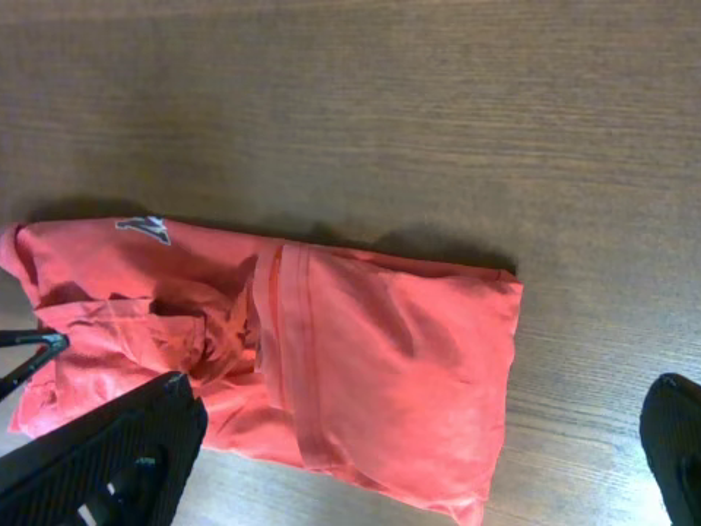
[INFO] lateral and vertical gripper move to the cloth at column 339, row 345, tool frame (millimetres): left 55 and down 111
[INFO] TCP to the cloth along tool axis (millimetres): 191
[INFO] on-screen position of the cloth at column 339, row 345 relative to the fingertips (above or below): above
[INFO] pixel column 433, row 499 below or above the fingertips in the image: below
